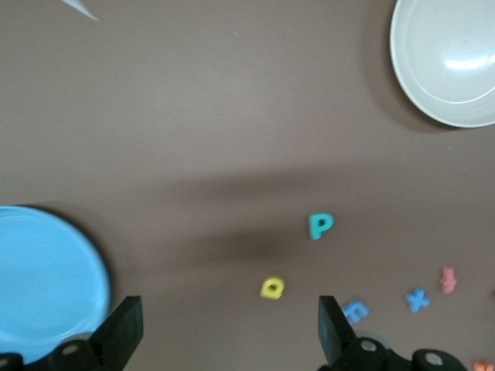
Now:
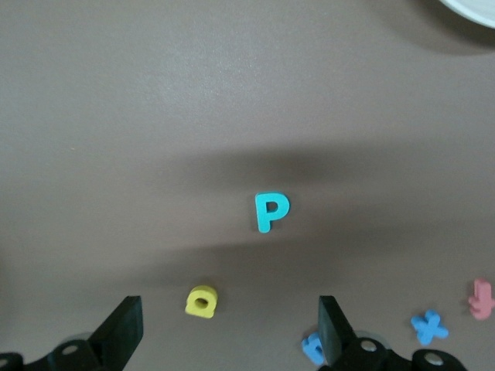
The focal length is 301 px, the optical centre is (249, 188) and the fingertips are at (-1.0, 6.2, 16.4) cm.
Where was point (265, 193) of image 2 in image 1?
[318, 214]
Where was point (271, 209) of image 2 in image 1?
[321, 224]
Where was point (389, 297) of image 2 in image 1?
[392, 280]
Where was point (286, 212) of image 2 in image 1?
[331, 225]
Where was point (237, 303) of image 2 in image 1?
[297, 287]
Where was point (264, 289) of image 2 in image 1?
[316, 276]
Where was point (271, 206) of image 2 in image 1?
[321, 222]
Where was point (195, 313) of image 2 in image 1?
[267, 296]
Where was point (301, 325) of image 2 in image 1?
[342, 298]
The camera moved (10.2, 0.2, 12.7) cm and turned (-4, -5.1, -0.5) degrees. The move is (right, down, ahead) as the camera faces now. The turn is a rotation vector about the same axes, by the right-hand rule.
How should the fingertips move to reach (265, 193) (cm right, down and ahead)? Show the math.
Same point in image 1: (318, 214)
Lens distortion: small
Without the rotation = (318, 214) rotated by (4, 5.1, 0.5) degrees = (346, 194)
Shift in x = 346 − 265 = 81 px
Pixels from centre = 346 − 249 = 97 px
Depth = (focal length × move right − pixels from centre × move ahead) / shift = (301 × 10.2 − 97 × 12.7) / 81 = (3070.2 − 1231.9) / 81 = 1838.3 / 81 = 22.7 cm
Right of the camera = (x − centre x) × depth / focal length = (265 − 249) × 22.7 / 301 = 1.2 cm
Down from the camera = (y − centre y) × depth / focal length = (193 − 188) × 22.7 / 301 = 0.4 cm
Offset = (right, down, depth) − fingertips = (1.2, 0.4, 22.7) − (-1.0, 6.2, 16.4) = (2.2, -5.8, 6.3) cm
Between the fingers? no
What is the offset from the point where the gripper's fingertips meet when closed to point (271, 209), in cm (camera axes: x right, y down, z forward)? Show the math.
Same point in image 1: (321, 224)
Lens distortion: small
Without the rotation = (321, 224) rotated by (4, 5.1, 0.5) degrees = (349, 204)
Shift in x = 349 − 271 = 78 px
Pixels from centre = 349 − 249 = 100 px
Depth = (focal length × move right − pixels from centre × move ahead) / shift = (301 × 10.2 − 100 × 12.7) / 78 = (3070.2 − 1270) / 78 = 1800.2 / 78 = 23.1 cm
Right of the camera = (x − centre x) × depth / focal length = (271 − 249) × 23.1 / 301 = 1.7 cm
Down from the camera = (y − centre y) × depth / focal length = (209 − 188) × 23.1 / 301 = 1.6 cm
Offset = (right, down, depth) − fingertips = (1.7, 1.6, 23.1) − (-1.0, 6.2, 16.4) = (2.7, -4.6, 6.7) cm
Between the fingers? no
